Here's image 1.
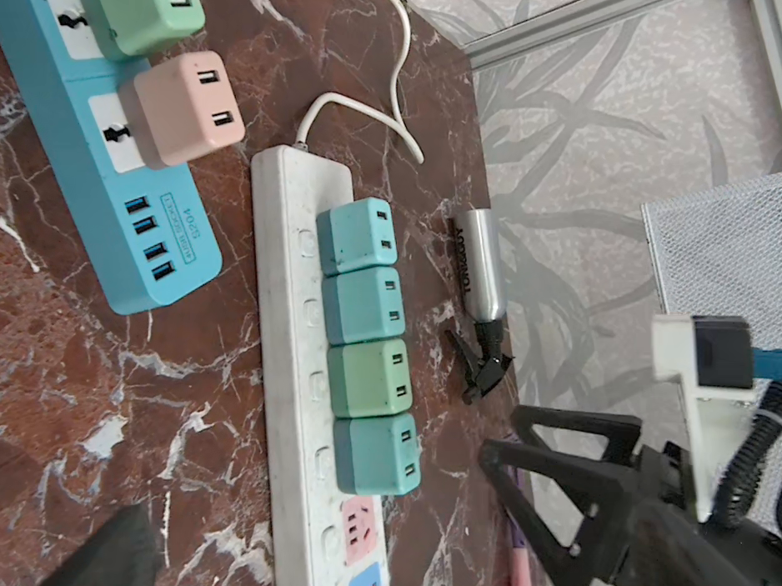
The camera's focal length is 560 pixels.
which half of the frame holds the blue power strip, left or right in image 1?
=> left
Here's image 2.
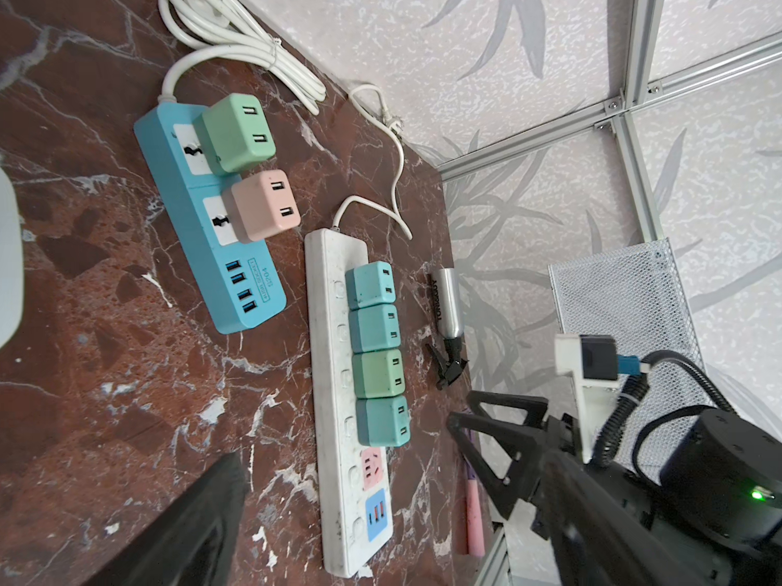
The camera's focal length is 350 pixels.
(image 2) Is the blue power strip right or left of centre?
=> left
